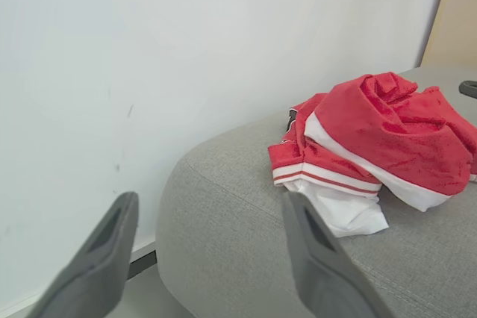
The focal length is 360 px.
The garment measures 13 centimeters across.
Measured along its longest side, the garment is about 20 centimeters.
